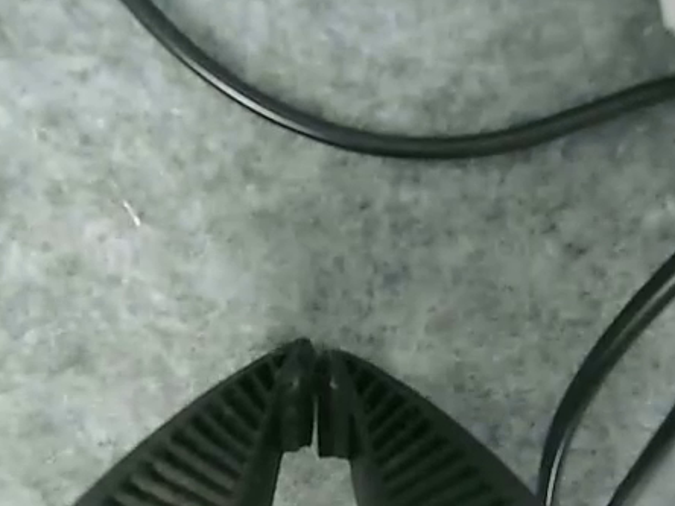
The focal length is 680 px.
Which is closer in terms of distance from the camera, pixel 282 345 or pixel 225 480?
pixel 225 480

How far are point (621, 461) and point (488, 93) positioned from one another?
7.0cm

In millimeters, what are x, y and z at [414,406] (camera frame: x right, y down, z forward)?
(12, 24, 105)

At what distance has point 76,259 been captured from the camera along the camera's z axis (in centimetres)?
11.7

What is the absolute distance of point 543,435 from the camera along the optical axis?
120 millimetres

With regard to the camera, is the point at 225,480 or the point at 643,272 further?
the point at 643,272

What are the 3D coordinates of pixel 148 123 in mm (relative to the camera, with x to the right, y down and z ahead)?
(-30, -20, 110)

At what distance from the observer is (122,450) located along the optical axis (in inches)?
4.93

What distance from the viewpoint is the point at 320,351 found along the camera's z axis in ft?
0.39

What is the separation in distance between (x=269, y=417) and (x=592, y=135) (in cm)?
6.6

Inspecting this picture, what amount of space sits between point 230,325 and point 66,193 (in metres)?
0.03

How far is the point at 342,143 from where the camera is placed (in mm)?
106

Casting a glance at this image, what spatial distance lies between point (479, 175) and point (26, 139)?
2.84 inches

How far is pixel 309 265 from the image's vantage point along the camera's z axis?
11.4 cm

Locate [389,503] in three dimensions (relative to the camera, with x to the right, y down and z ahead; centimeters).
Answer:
(0.7, 3.2, 8.8)

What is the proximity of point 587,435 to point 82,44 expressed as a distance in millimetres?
106

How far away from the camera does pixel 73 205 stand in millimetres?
114

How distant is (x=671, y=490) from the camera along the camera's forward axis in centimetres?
12.2

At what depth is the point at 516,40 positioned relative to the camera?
10.3cm

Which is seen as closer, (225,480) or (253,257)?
(225,480)

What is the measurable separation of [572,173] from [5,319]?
0.320ft
